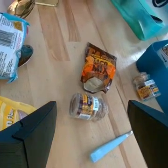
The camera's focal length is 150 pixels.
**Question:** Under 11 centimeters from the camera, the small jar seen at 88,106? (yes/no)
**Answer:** no

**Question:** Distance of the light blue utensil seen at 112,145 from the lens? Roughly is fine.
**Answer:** ~26 centimeters

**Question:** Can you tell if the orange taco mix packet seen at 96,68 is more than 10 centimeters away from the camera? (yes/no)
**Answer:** yes

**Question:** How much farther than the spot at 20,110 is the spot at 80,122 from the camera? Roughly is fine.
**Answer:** ~6 centimeters

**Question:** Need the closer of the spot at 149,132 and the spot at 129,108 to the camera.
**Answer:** the spot at 149,132

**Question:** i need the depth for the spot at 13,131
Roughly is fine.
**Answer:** ~6 centimeters

